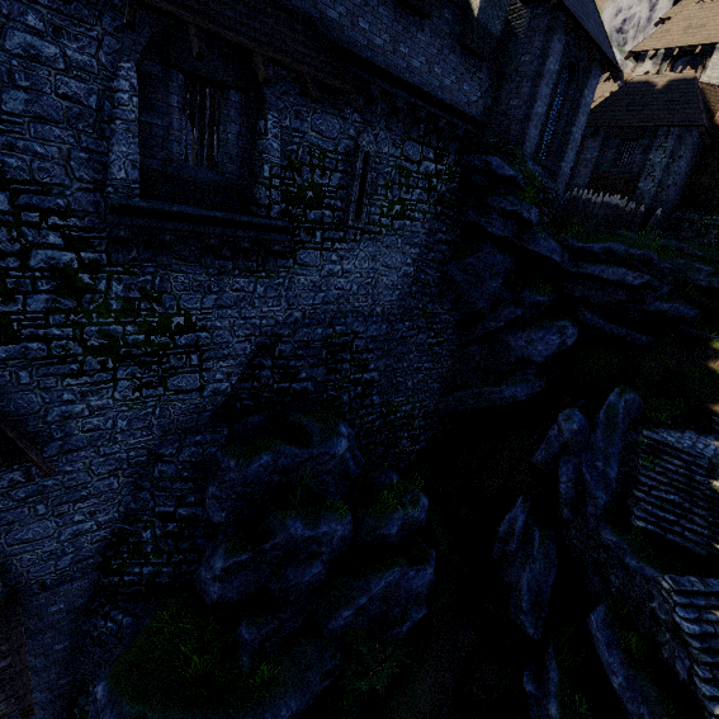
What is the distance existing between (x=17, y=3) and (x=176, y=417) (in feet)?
28.8

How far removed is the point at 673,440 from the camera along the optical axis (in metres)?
15.1

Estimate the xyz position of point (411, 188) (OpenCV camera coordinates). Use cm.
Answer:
(181, -588, 1394)

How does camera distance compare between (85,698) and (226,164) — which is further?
(85,698)

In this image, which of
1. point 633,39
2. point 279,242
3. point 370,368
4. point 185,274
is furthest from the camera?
point 633,39

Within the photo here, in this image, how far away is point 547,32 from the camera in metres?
15.2

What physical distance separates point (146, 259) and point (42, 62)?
368 cm

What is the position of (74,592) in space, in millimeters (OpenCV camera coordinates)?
(-7789, 6393, 11428)

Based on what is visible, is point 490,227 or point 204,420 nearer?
point 204,420

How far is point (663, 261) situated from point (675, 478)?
9.94m

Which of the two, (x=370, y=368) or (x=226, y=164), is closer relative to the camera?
(x=226, y=164)

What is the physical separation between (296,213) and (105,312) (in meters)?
5.41

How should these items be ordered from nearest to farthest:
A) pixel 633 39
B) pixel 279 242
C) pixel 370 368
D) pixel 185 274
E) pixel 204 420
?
pixel 185 274 < pixel 279 242 < pixel 204 420 < pixel 370 368 < pixel 633 39

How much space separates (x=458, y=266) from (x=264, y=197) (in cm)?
873

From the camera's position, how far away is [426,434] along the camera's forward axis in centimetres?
1848

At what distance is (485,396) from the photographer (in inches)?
704

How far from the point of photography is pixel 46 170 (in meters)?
7.98

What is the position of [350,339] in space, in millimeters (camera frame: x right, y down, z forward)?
(-284, -712, 14241)

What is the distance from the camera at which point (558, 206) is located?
2030 centimetres

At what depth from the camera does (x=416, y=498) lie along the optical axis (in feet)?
46.2

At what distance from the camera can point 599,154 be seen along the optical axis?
24316 mm

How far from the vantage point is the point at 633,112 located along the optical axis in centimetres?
2280

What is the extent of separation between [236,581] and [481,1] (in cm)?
1772
